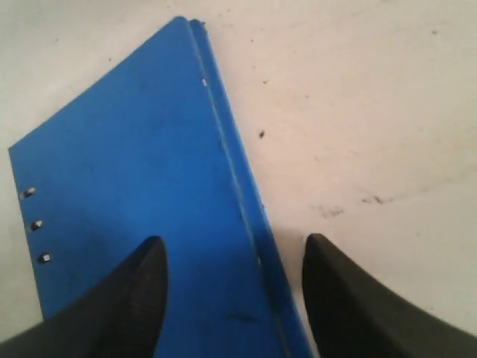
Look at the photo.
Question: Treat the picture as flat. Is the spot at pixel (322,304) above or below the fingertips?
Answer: below

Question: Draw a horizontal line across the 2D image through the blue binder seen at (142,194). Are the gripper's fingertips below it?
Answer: yes

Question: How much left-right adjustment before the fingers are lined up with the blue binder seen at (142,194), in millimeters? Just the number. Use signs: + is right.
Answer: -41

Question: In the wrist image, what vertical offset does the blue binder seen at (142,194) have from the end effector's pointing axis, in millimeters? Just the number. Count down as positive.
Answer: -1

